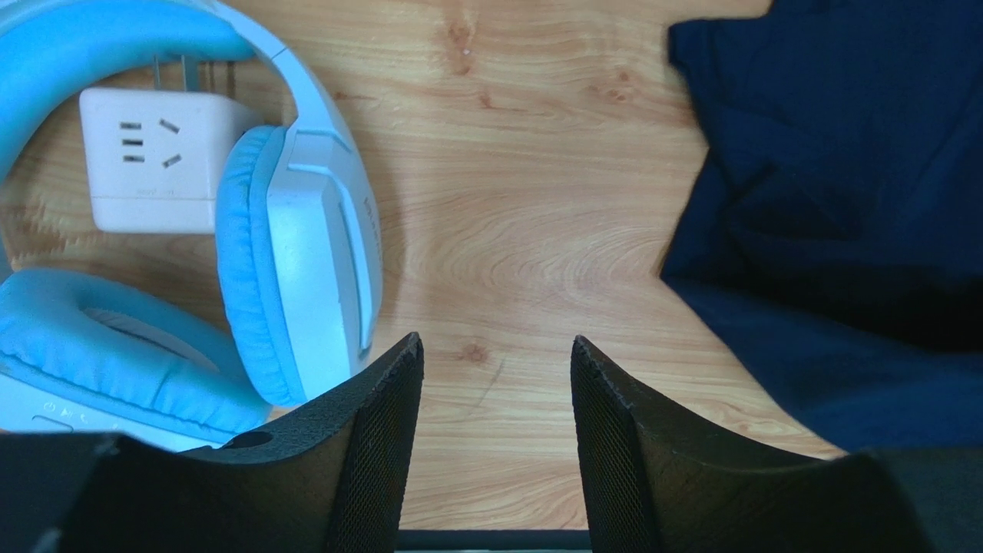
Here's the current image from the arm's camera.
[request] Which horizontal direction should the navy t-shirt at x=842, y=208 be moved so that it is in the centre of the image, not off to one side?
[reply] Left
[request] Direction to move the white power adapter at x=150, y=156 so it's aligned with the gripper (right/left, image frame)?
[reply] Right
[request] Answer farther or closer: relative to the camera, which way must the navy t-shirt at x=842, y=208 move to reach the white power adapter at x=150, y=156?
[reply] Closer
